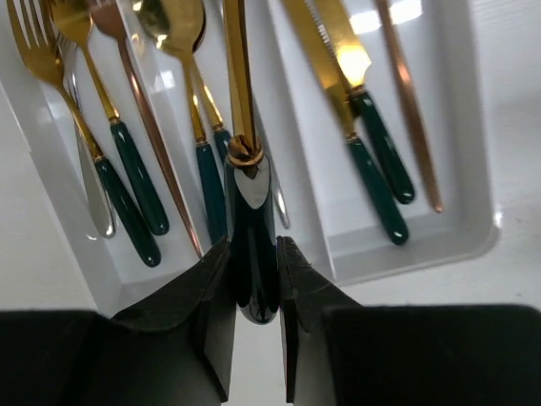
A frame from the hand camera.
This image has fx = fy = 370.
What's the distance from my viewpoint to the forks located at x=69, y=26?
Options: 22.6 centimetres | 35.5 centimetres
22.6 centimetres
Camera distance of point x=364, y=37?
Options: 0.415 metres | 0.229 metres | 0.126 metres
0.229 metres
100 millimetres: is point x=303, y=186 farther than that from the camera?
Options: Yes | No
Yes
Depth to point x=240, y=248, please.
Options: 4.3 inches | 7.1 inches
4.3 inches
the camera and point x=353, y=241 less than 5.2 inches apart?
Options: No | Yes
No
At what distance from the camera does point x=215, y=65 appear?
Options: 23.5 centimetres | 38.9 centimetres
23.5 centimetres
